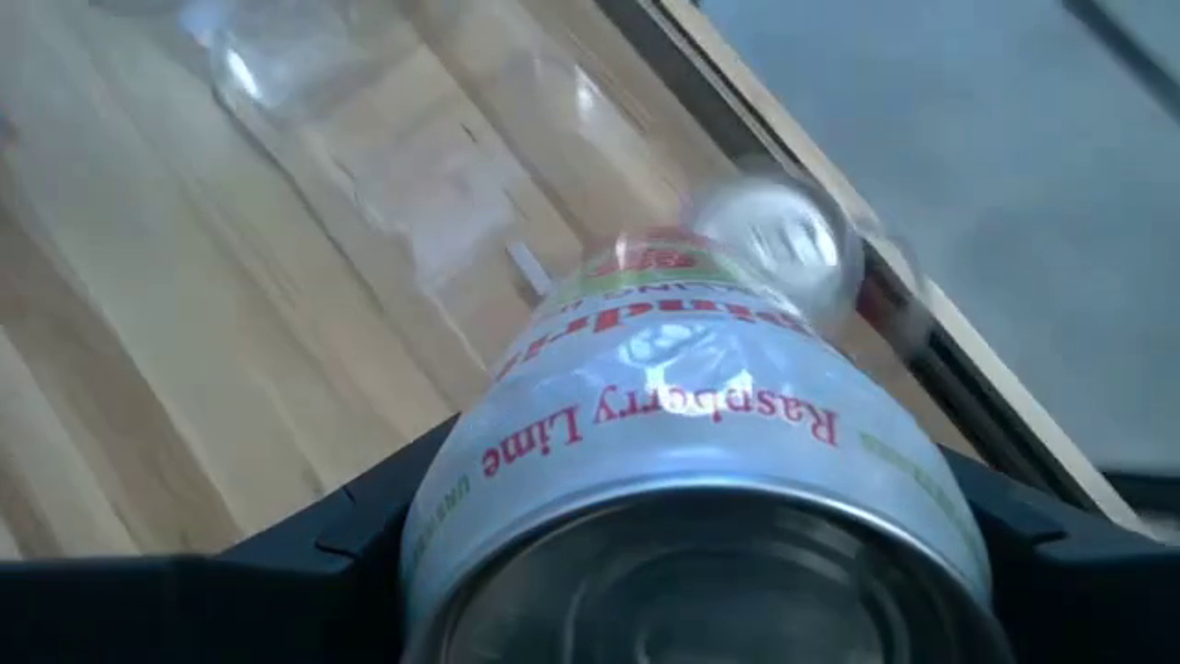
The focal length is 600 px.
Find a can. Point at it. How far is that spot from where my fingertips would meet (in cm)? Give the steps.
Where the fingertips would meet: at (659, 435), depth ≈ 10.9 cm
Can: at (690, 506), depth ≈ 5.5 cm
Ahead = object depth - fingertip depth = 5.5 - 10.9 = -5.4 cm
Right of the fingertips ≈ -0.2 cm
Down from the fingertips ≈ -0.3 cm
Total distance = √(ahead² + right² + down²) = √((-5.4)² + (-0.2)² + (-0.3)²) = 5.4 cm
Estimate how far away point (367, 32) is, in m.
0.348
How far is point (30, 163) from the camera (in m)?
0.327
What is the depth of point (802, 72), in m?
1.292
